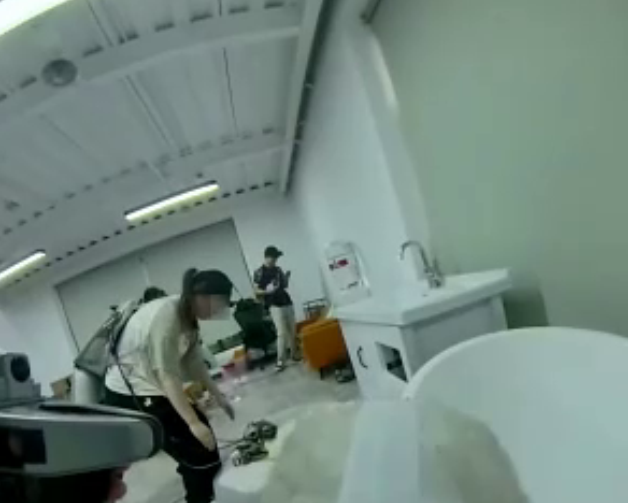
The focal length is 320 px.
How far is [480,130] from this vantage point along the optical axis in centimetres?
127.8

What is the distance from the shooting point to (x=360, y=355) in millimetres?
1635

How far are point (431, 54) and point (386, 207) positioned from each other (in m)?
0.889

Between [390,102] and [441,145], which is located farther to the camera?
[390,102]

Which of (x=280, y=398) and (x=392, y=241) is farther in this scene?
(x=280, y=398)

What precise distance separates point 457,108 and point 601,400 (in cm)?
133.0

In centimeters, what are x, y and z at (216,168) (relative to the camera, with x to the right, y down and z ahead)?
(-115.0, -98.9, 402.0)

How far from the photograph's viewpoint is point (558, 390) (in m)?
0.647

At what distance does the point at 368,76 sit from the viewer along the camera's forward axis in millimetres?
1980

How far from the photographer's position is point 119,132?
2.945 meters

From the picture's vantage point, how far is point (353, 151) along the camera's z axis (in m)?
2.352

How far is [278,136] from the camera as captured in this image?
3.926 metres

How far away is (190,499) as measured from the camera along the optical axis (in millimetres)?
1375

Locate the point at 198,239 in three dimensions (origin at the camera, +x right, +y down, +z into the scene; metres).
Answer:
(-1.675, -0.210, 4.920)

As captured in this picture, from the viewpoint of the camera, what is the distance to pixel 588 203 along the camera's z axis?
2.706 ft

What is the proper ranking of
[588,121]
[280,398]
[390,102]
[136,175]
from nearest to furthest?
1. [588,121]
2. [390,102]
3. [280,398]
4. [136,175]

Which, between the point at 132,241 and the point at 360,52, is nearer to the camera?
the point at 360,52

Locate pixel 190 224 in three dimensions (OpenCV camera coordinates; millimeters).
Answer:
(-1793, -431, 4914)

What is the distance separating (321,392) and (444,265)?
73.04 inches

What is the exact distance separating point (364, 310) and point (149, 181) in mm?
3328

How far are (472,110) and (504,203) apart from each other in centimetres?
43.0

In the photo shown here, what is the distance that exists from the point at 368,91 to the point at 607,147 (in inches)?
57.80

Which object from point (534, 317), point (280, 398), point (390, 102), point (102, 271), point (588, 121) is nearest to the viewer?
point (588, 121)
